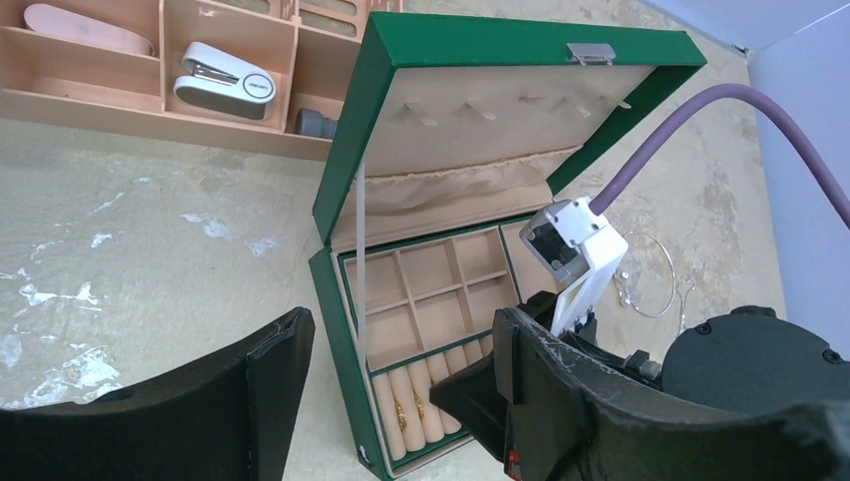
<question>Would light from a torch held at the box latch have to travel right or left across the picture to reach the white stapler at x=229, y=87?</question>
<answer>Left.</answer>
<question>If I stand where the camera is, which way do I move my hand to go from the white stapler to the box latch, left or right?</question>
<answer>Right.</answer>
